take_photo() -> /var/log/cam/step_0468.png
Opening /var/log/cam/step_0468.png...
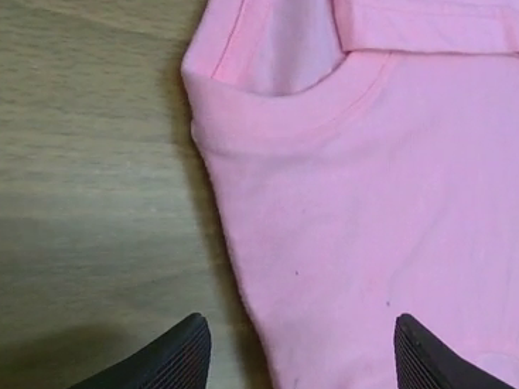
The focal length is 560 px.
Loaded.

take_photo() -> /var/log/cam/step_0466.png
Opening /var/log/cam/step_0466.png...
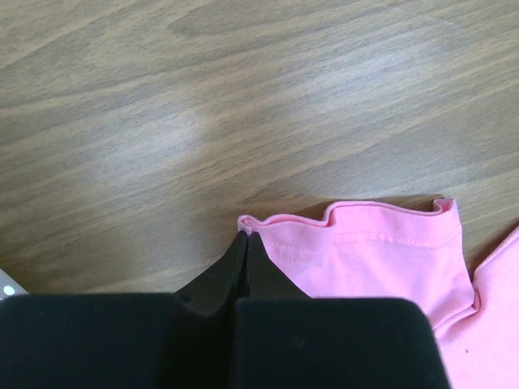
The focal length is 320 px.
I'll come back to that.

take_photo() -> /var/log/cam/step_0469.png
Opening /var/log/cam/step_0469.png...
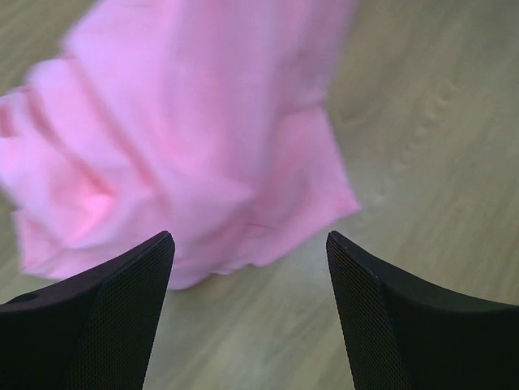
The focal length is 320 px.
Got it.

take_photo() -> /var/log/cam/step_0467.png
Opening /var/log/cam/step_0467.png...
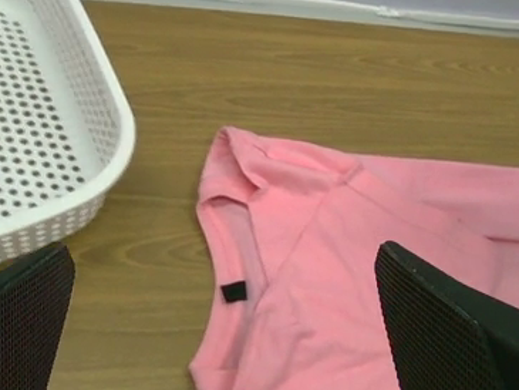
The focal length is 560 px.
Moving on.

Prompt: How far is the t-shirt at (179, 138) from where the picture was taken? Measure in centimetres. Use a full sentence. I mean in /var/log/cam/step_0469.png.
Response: In camera coordinates, the t-shirt at (179, 138) has a depth of 20.6 cm.

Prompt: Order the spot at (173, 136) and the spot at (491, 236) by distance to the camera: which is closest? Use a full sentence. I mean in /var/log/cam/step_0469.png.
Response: Of the spot at (173, 136) and the spot at (491, 236), the one in front from the camera's view is the spot at (173, 136).

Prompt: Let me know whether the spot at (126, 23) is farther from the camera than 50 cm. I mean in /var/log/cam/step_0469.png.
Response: No

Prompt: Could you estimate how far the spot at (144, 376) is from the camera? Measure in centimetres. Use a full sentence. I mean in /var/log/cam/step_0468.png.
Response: The camera is separated from the spot at (144, 376) by 9.9 cm.

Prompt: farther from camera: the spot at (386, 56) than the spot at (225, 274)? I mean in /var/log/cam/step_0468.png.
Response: Yes

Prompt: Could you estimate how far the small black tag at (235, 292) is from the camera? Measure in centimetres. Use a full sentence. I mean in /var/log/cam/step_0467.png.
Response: The small black tag at (235, 292) sits 43.6 cm from the camera.

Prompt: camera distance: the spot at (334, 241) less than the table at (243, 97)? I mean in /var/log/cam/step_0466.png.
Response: No

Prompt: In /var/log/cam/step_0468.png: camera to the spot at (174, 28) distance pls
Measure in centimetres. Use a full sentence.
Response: Judging by eye, the spot at (174, 28) is 18.4 cm from the camera.

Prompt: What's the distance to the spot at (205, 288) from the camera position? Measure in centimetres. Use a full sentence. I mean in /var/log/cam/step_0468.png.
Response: The estimated depth of the spot at (205, 288) from the camera is 18.3 cm.

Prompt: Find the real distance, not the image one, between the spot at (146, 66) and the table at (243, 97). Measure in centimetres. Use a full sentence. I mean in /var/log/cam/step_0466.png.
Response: The estimated distance from the table at (243, 97) to the spot at (146, 66) is 5.0 cm.

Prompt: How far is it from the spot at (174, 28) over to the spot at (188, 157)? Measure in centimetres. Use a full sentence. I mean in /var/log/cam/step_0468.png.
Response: A string stretched from the spot at (174, 28) to the spot at (188, 157) would measure 4.0 cm.

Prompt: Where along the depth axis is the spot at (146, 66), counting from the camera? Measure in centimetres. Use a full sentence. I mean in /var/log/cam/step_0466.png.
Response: The z-distance from the camera to the spot at (146, 66) is 15.5 cm.

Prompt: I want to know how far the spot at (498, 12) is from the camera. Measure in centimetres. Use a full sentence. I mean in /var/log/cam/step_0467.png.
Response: Seen from the camera, the spot at (498, 12) lies at a depth of 74.0 cm.

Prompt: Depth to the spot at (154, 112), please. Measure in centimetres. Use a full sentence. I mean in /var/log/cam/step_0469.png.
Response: The spot at (154, 112) appears at a camera distance of 20.3 cm.

